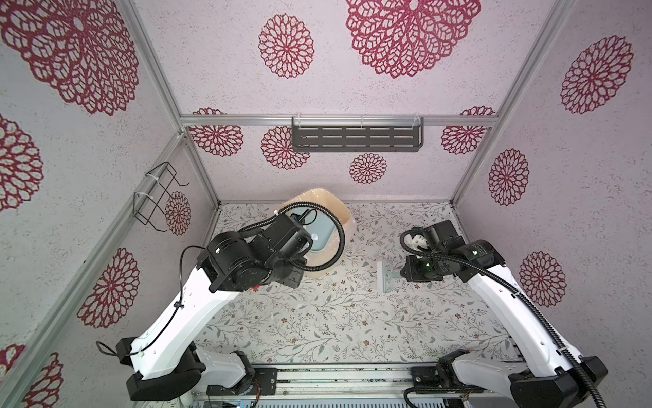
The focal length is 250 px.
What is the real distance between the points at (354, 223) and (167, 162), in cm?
65.4
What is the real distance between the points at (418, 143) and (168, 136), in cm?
91.1
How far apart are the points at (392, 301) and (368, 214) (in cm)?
43.2
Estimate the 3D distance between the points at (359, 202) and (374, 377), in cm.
75.5
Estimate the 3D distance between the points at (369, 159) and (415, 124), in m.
0.23
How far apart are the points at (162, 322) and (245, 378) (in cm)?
37.3
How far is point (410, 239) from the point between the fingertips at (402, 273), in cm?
11.1
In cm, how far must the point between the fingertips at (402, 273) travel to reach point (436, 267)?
16.7
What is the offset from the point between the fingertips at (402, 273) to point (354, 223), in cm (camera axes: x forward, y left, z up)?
8.8, 13.4, 14.7
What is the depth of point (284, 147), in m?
1.05
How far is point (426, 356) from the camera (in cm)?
80.9
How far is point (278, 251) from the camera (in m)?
0.42
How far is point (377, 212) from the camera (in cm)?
120.0
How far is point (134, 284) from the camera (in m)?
0.74
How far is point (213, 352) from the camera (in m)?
0.55
